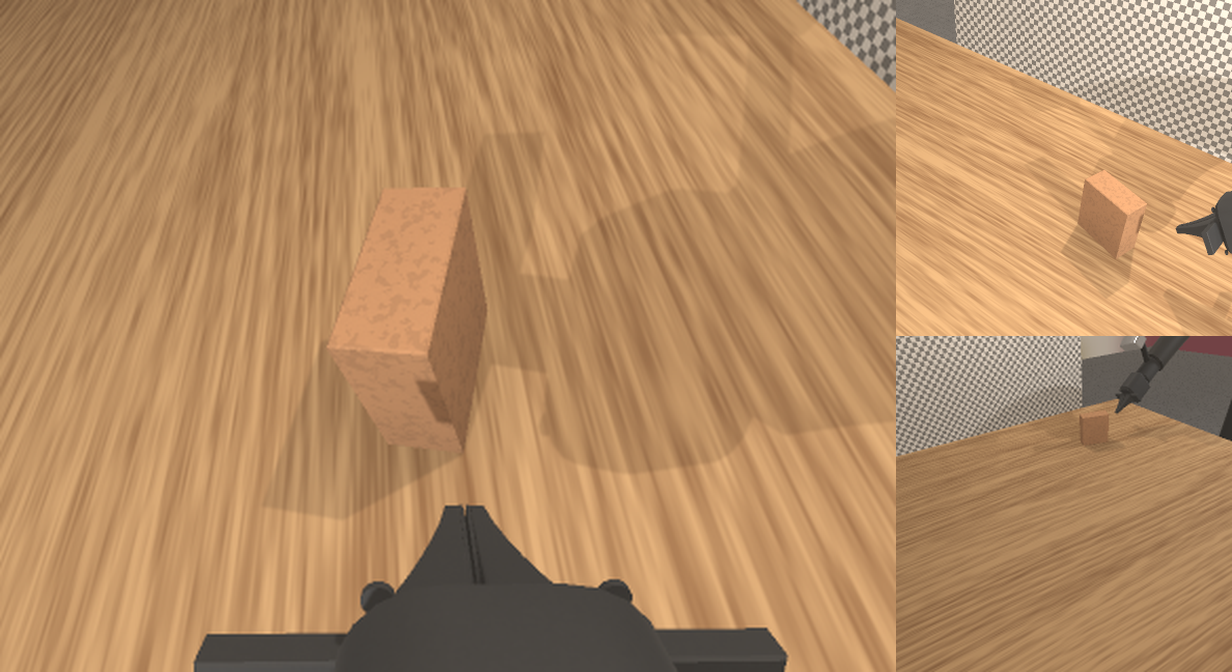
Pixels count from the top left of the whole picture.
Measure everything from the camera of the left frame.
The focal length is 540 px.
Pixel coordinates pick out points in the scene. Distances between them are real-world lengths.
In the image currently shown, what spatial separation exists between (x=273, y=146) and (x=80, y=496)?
0.727 feet

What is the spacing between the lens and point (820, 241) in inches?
8.91

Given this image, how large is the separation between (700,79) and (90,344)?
1.161 feet

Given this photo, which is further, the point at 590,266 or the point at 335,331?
the point at 590,266

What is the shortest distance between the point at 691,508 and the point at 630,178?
0.522 feet

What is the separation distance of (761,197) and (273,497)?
0.245 metres

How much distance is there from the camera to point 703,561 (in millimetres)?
170

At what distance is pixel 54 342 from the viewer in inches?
10.50

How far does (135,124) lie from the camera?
0.375 metres

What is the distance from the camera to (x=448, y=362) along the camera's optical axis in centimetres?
16.6

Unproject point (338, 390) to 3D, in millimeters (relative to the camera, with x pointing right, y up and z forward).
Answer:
(-46, -23, 224)

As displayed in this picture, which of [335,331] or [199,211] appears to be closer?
[335,331]

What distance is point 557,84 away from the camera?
0.316 m

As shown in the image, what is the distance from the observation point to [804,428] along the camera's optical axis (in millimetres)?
187

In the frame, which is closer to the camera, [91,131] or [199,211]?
[199,211]

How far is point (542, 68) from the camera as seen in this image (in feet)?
1.078

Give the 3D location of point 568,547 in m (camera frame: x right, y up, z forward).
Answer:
(0.038, -0.068, 0.178)
